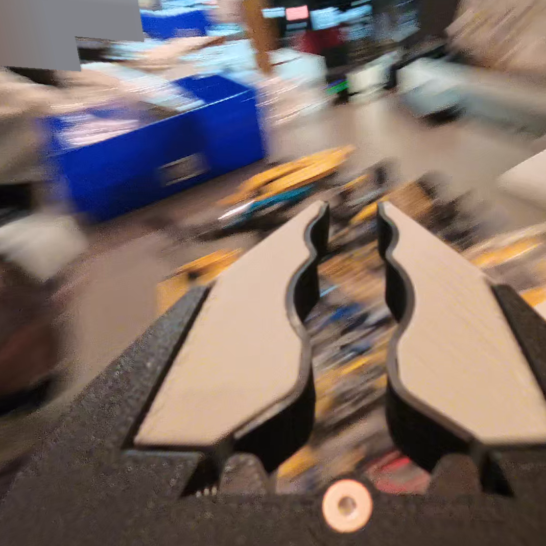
(1) how much further back is the point at <363, 72> compared to the point at <82, 111>
Solution: 0.222 meters
(2) Pick the nearer of the point at <204, 84> and the point at <161, 212>.
Solution: the point at <161, 212>
(3) How far is the point at <147, 226> from me, looking through this camera?
Solution: 0.559 meters
(4) Depth ordering question: the point at <19, 481> in front of the point at <51, 126> relative to the camera? Return a boolean.
Solution: true
